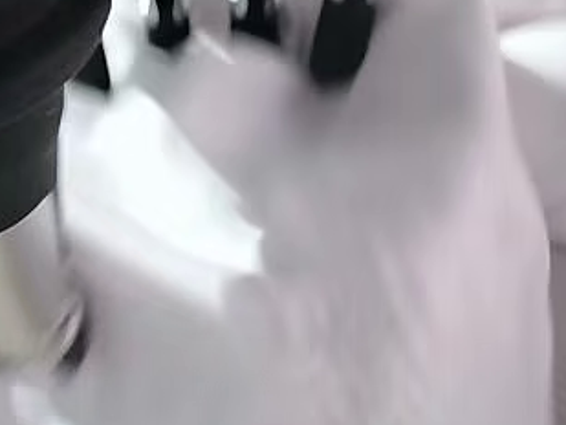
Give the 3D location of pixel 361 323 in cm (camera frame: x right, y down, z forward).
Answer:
(1.4, 2.1, 11.6)

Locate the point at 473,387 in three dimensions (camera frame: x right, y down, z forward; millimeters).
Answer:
(33, 32, 117)

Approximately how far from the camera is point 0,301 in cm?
7.2

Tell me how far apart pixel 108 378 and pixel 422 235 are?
67 mm

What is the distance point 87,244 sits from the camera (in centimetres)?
11.0

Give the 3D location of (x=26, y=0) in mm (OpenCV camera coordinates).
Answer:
(-24, -20, 50)

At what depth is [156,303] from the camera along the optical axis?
0.112 meters

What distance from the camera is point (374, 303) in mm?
116

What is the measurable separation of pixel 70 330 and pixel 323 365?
48 millimetres

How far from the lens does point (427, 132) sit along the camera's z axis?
13.2cm

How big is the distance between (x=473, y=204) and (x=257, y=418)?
5.9 centimetres

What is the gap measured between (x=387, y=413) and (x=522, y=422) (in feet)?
0.081

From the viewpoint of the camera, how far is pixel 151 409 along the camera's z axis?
110mm

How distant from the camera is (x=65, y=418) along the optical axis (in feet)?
0.365

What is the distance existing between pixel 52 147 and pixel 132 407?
64 mm

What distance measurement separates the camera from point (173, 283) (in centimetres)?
11.4

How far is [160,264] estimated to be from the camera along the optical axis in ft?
0.377
